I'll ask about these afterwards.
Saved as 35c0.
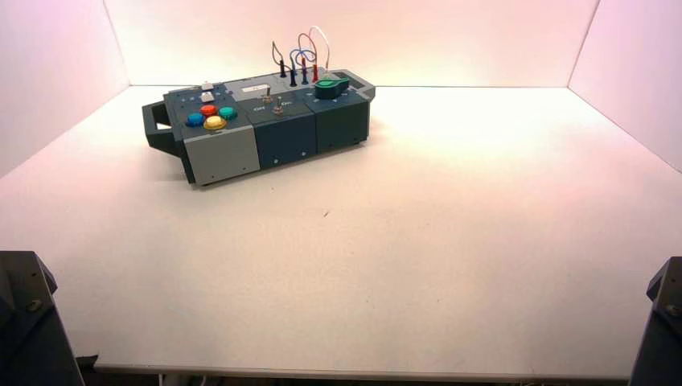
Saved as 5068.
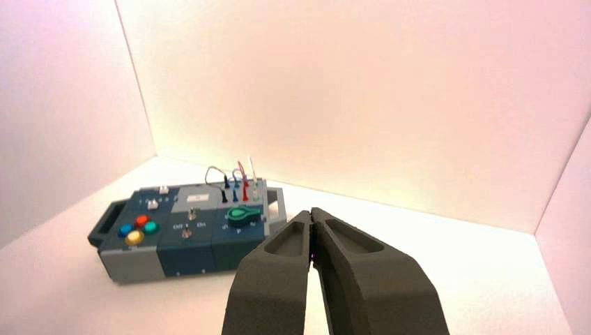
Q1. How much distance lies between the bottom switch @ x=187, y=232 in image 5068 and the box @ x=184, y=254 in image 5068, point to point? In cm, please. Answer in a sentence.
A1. My estimate is 4.4 cm.

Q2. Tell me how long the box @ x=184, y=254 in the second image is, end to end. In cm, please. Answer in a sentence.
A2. It's 38.6 cm long.

